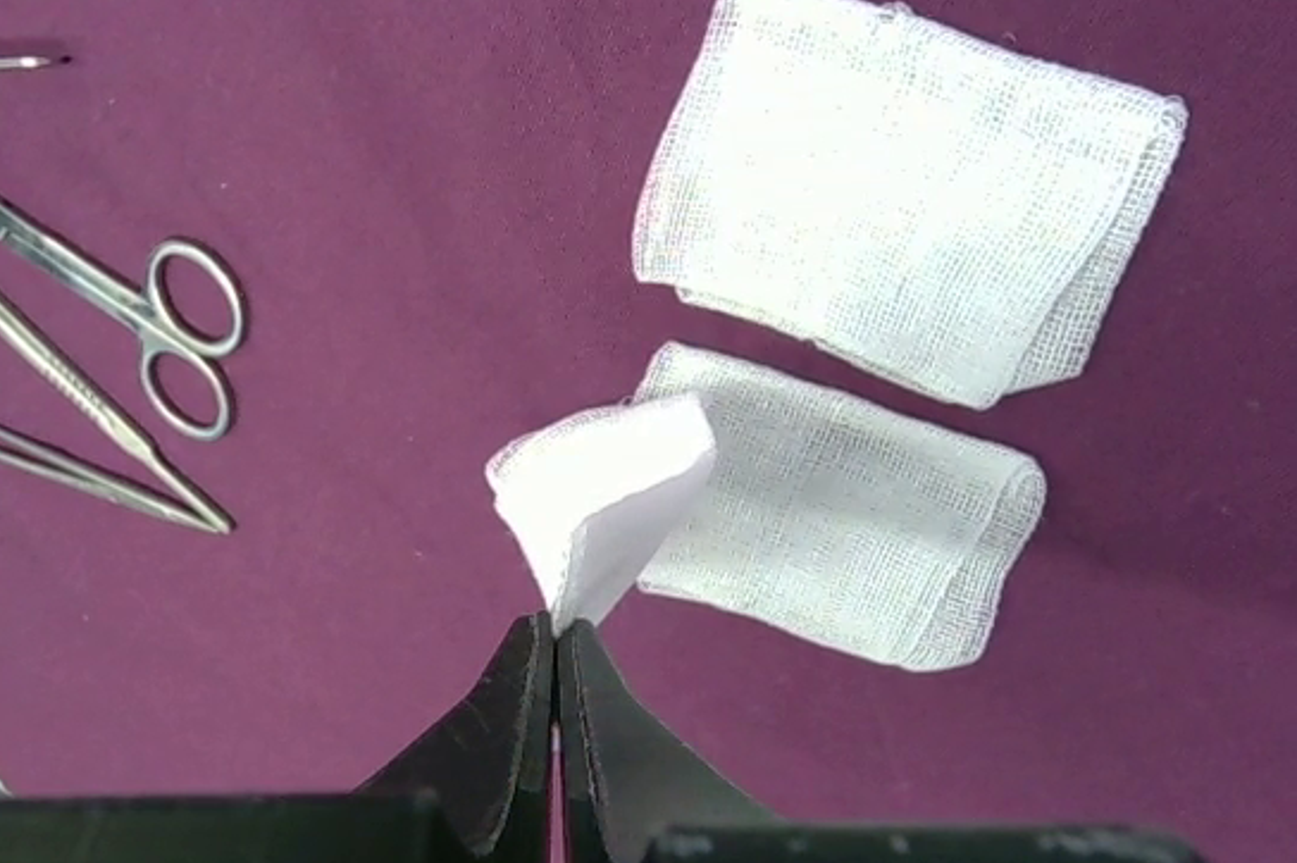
Question: What length does the cloth at pixel (914, 196) have?
Answer: 6.9 centimetres.

Question: Distance of the cloth at pixel (914, 196) from the lens?
Answer: 13.8 centimetres.

Question: How wide does the cloth at pixel (914, 196) measure?
Answer: 4.8 centimetres.

